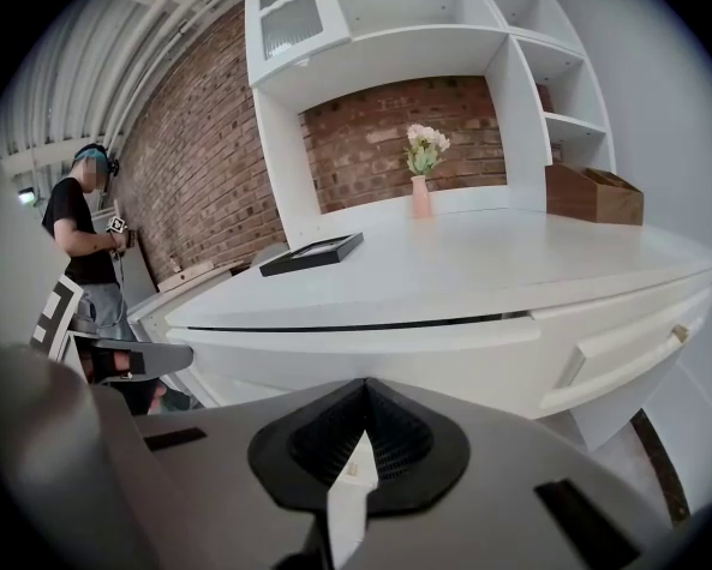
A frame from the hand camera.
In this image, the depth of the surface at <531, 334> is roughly 7.5cm.
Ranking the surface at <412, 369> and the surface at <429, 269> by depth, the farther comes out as the surface at <429, 269>.
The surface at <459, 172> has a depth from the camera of 55.5cm.
